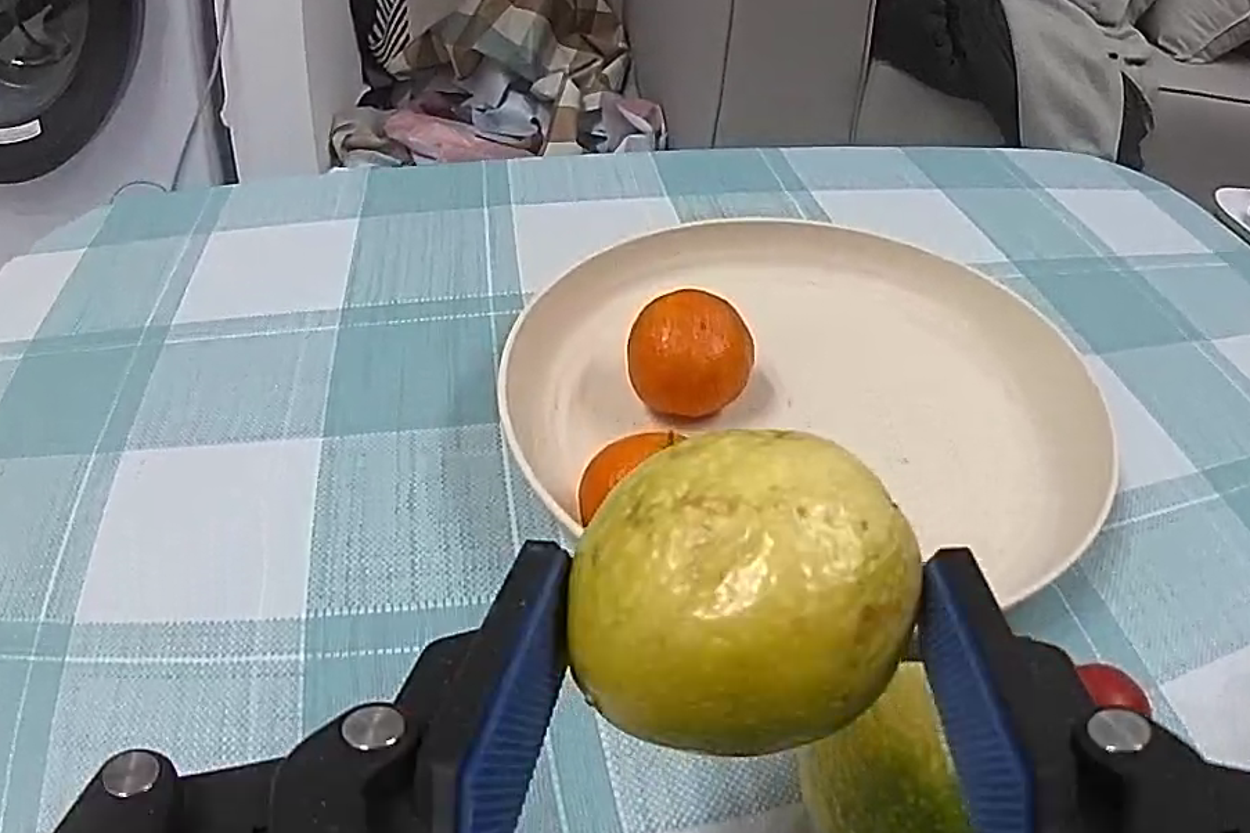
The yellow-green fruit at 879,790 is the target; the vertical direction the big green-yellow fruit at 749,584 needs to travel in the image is down.
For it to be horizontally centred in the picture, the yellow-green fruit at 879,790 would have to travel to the left.
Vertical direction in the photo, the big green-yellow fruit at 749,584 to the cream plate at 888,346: up.
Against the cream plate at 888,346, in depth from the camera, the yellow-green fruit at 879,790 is closer.
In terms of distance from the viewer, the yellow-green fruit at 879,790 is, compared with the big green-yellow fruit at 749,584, farther.
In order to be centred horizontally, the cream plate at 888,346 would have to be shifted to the left.
